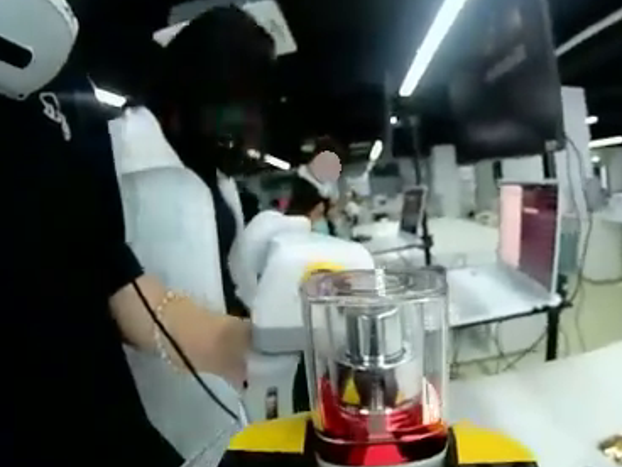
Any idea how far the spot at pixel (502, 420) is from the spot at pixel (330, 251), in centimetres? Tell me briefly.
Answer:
Just about 48.4 centimetres.
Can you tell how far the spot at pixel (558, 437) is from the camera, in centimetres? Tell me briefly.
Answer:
Looks like 36.6 centimetres.
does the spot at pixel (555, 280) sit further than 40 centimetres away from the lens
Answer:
yep
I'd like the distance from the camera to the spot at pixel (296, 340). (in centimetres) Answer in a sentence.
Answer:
It's roughly 19.5 centimetres from the lens.
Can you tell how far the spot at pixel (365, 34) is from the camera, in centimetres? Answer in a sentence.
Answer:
The spot at pixel (365, 34) sits about 306.9 centimetres away.
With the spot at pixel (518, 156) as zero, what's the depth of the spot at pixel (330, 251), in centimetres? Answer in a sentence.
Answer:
That's about -39.5 centimetres.
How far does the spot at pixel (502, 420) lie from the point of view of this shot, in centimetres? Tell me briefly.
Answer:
Close to 45.1 centimetres.
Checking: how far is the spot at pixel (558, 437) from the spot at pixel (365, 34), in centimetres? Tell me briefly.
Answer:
Just about 351.3 centimetres.
